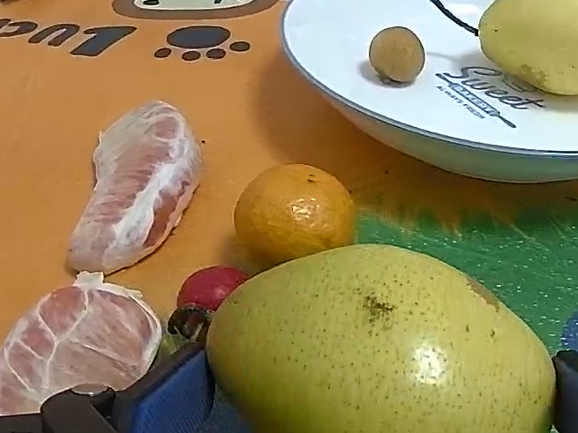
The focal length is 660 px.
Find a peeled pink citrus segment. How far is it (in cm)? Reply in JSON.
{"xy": [146, 154], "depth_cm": 23.5}
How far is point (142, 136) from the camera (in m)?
0.246
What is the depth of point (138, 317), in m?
0.187
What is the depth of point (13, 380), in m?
0.149
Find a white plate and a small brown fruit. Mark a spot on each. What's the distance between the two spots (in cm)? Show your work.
White plate: pixel (504, 110), depth ≈ 30.0 cm
Small brown fruit: pixel (396, 51), depth ≈ 30.0 cm
Gap across the image ≈ 5.7 cm
Depth gap = 30.0 - 30.0 = 0.0 cm
Total distance = sqrt(gap across the image^2 + depth gap^2) = sqrt(5.7^2 + 0.0^2) = 5.7 cm
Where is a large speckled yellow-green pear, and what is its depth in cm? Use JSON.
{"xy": [386, 377], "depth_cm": 11.2}
